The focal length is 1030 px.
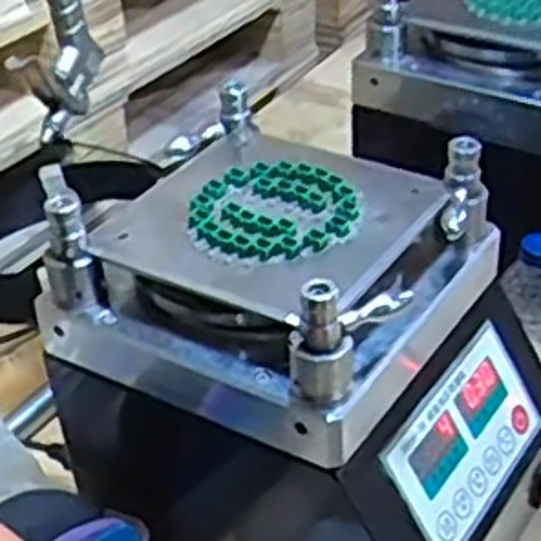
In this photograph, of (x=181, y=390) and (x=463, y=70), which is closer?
(x=181, y=390)

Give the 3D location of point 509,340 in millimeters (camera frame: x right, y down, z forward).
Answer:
(163, 48, 698)

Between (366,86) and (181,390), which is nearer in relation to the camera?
(181,390)

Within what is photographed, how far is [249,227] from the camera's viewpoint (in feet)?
2.03

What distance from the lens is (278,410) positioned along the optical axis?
0.57 meters

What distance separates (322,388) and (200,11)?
1.05m

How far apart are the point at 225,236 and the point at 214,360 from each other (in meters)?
0.08

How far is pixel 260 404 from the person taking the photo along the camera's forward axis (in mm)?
577

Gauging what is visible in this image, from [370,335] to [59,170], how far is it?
0.71m

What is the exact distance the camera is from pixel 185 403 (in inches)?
24.02

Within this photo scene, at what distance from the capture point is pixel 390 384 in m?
0.74

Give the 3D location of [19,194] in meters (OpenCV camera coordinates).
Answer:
(-0.289, -0.086, 1.212)

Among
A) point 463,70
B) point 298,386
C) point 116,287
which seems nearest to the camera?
point 298,386

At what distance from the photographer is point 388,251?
1.987 ft

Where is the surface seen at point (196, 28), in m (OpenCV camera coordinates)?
(-0.104, -0.341, 1.495)

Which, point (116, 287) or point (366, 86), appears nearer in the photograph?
point (116, 287)

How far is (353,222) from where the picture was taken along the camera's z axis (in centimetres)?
62.5

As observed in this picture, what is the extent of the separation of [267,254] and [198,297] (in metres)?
0.05

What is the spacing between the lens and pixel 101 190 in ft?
4.02

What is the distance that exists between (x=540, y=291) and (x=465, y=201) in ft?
0.70

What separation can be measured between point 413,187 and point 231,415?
0.19m

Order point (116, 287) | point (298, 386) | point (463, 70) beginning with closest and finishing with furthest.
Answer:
point (298, 386) < point (116, 287) < point (463, 70)

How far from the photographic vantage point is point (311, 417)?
0.56m
